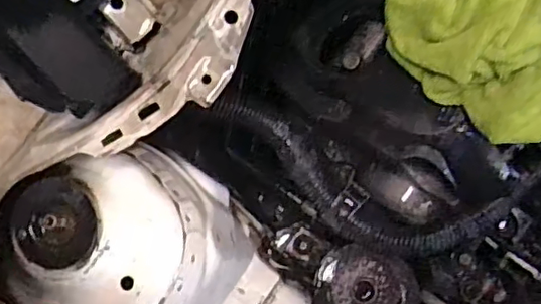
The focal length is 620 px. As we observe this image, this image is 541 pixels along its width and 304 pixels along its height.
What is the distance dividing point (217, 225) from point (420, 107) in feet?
0.63

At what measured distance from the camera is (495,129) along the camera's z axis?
1.515 ft

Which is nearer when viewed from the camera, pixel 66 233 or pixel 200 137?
pixel 66 233

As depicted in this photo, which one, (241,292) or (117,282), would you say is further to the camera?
(241,292)

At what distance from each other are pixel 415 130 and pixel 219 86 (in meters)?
0.16

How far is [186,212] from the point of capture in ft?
1.59

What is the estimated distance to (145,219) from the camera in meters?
0.46

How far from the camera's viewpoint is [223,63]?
433 mm

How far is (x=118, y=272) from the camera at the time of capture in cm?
45.0

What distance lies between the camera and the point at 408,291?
0.57 metres

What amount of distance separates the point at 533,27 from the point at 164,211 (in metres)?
0.29

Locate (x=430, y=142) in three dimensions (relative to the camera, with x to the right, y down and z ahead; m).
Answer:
(0.124, -0.006, 0.492)

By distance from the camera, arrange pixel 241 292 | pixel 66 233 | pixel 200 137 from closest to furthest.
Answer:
pixel 66 233 → pixel 241 292 → pixel 200 137

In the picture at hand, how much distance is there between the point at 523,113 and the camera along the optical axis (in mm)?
463

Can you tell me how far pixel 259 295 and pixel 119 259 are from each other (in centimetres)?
19.5

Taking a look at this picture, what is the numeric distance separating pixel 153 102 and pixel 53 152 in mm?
81

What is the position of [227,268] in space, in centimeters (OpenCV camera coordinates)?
(-4.0, 10.6, 55.1)

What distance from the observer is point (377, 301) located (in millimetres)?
568

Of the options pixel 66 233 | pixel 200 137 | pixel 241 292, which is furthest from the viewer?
pixel 200 137

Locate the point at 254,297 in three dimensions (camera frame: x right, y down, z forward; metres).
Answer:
(-0.017, 0.145, 0.602)

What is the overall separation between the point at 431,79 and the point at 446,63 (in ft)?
0.10

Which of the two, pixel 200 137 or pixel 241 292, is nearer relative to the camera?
pixel 241 292

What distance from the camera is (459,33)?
0.44 m
